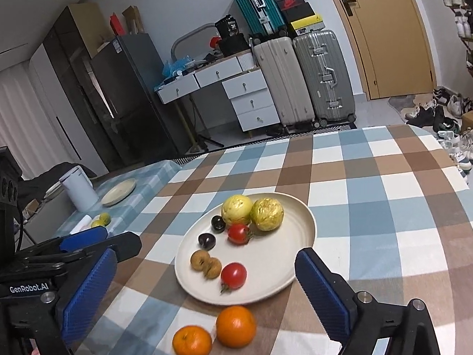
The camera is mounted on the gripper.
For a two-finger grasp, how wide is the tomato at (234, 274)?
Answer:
about 0.030 m
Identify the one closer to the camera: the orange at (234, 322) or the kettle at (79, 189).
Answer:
the orange
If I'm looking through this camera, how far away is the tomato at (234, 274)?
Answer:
about 0.241 m
